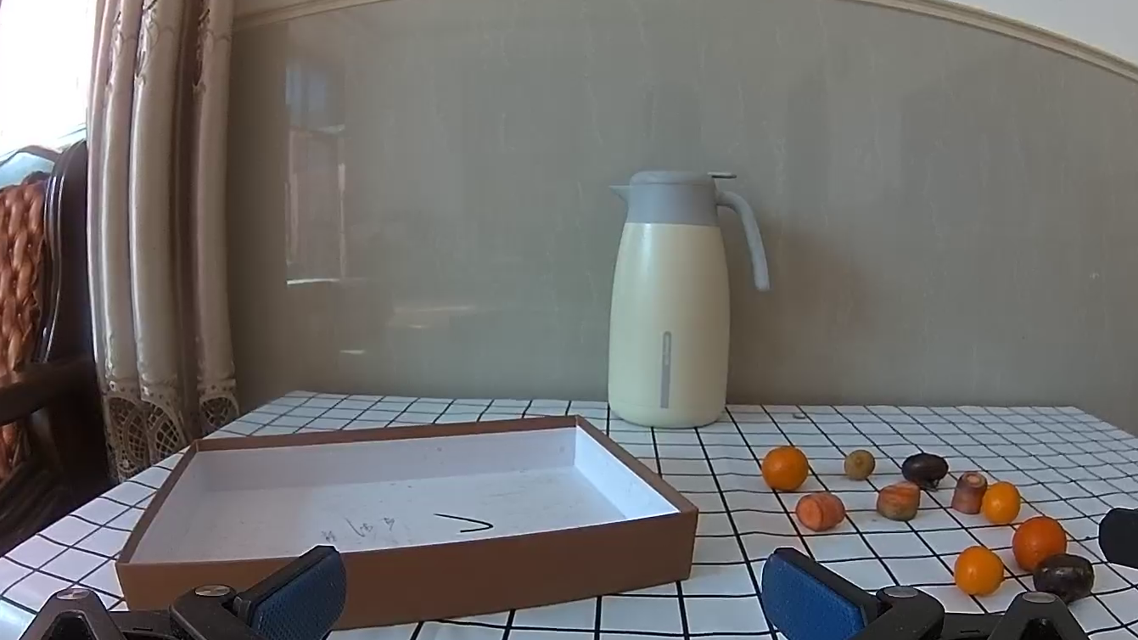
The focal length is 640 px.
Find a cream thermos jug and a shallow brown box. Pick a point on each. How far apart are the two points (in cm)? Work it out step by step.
Cream thermos jug: at (672, 298), depth ≈ 65.0 cm
Shallow brown box: at (460, 519), depth ≈ 45.3 cm
Offset in the image plane ≈ 27.1 cm
Depth offset = 65.0 - 45.3 = 19.7 cm
Straight-line distance = √(offset in the image plane² + depth offset²) = √(27.1² + 19.7²) = 33.5 cm
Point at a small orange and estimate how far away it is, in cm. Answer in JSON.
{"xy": [785, 466], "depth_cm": 50.3}
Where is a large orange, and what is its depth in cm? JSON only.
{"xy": [1039, 539], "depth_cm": 33.4}
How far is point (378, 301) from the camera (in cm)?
82.2
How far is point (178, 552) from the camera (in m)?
0.367
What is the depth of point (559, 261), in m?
0.789
